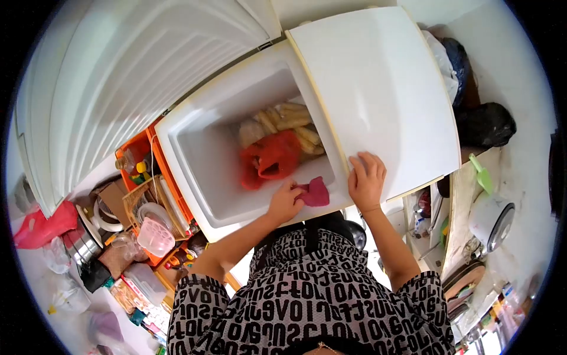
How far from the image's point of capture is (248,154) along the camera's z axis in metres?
0.83

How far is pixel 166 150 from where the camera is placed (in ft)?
1.90

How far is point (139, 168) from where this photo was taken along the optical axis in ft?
1.77

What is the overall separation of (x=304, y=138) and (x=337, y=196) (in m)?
0.55

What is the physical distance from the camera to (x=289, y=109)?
1059mm

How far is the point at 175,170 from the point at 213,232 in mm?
281

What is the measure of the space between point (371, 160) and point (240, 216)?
461 mm

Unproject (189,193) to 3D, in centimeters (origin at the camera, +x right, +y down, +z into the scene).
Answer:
(-35.4, 6.8, 61.3)

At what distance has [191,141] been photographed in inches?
26.04

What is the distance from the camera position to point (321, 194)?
51.8 centimetres

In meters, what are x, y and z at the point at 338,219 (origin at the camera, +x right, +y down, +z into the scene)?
(0.198, 0.162, 0.638)

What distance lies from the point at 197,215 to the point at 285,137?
0.58m

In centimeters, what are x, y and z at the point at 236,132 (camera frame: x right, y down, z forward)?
(-27.1, -24.6, 99.2)

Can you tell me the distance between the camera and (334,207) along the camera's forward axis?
0.51 metres

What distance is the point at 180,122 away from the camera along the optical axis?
55.6cm

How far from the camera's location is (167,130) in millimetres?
567
